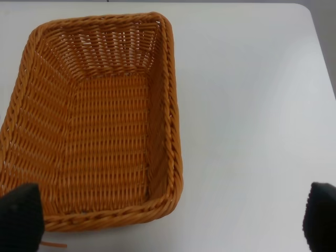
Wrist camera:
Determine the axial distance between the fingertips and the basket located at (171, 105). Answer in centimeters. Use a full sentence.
The forward offset of the basket located at (171, 105) from the gripper's fingertips along the gripper's pointing direction is 21.2 cm.
